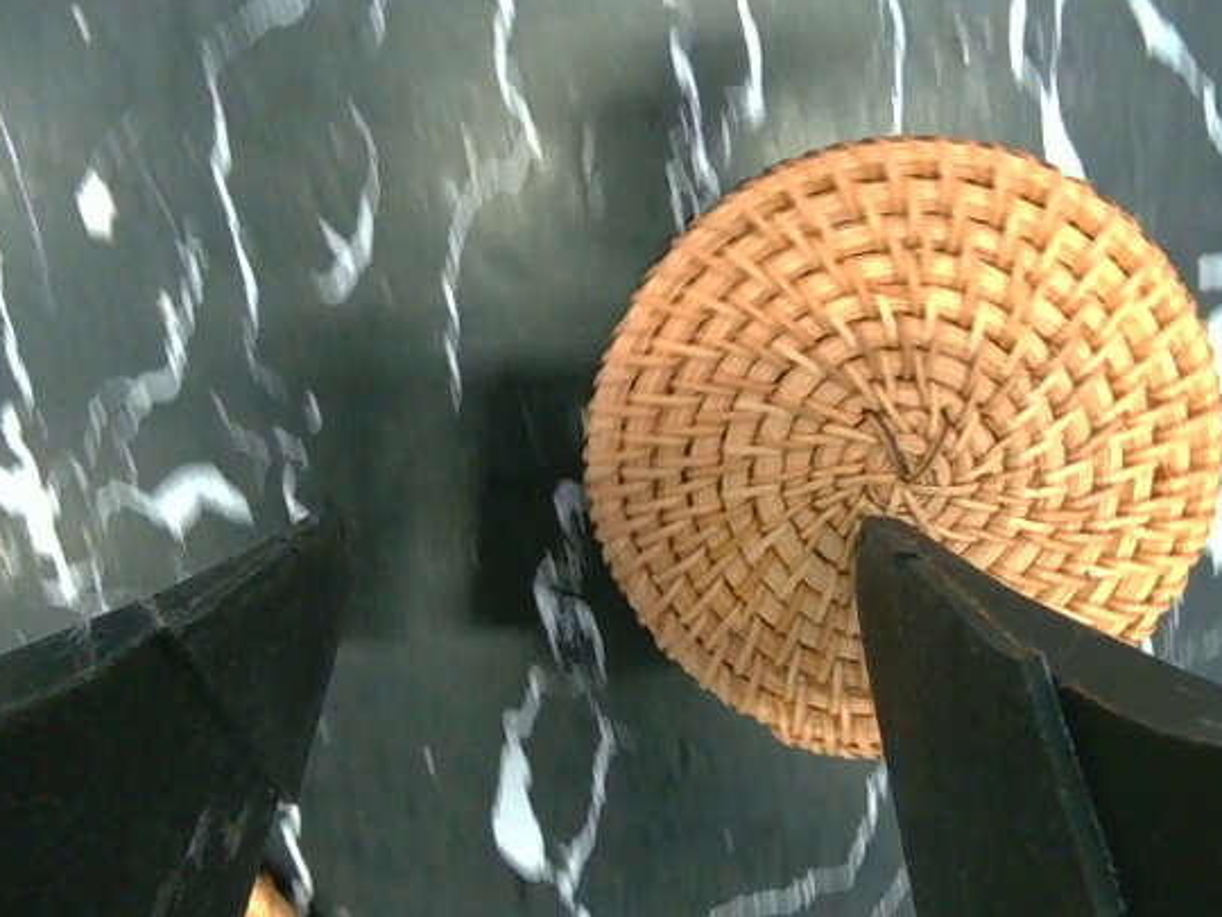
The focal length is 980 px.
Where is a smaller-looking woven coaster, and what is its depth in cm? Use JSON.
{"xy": [908, 349], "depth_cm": 13.6}
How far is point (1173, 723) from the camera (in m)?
0.069
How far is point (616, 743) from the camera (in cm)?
17.0
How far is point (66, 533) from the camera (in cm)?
16.1
